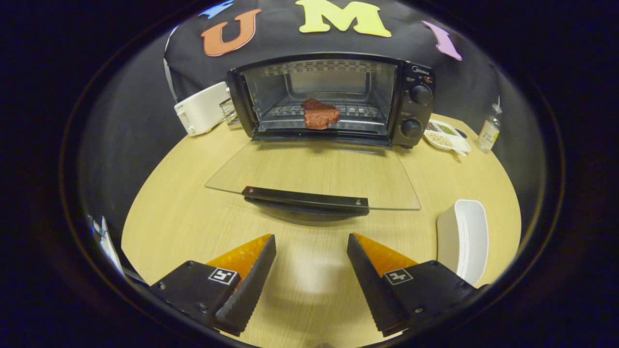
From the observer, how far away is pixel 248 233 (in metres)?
0.170

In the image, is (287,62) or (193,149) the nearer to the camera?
(287,62)

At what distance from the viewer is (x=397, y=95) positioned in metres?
0.179

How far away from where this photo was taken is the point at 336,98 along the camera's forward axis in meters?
0.378

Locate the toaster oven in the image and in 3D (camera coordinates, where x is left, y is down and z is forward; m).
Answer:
[334, 98], at (-0.057, -0.247, 0.379)

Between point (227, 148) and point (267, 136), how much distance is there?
130 mm

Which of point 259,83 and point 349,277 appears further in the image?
point 259,83

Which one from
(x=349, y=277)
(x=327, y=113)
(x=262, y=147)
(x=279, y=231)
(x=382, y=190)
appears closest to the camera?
(x=349, y=277)

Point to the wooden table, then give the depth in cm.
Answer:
(184,212), 19.3 cm

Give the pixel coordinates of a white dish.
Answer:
(464, 239)

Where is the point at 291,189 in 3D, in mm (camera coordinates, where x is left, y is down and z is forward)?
(31, 21, 219)

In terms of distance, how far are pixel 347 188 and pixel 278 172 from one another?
114 mm

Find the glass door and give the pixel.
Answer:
(319, 171)

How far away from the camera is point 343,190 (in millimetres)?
212

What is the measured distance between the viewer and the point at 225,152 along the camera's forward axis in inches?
12.37

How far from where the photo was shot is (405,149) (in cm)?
27.5

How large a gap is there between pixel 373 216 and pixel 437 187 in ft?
0.453

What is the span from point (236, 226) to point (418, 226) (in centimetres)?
23.4

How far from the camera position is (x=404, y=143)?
24.1 centimetres

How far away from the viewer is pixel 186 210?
0.198 meters

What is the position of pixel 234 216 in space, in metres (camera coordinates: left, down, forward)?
(0.110, 0.064, 0.189)
